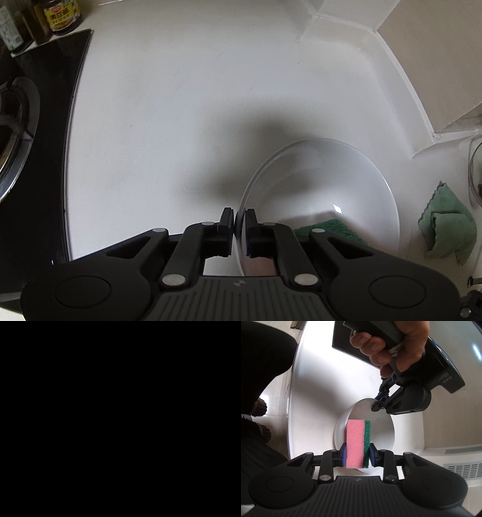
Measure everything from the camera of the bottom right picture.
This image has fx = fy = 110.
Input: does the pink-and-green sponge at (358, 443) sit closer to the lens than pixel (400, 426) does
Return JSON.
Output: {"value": true}
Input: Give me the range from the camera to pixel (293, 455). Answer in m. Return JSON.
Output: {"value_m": 0.190}
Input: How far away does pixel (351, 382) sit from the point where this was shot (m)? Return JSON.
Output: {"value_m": 0.307}
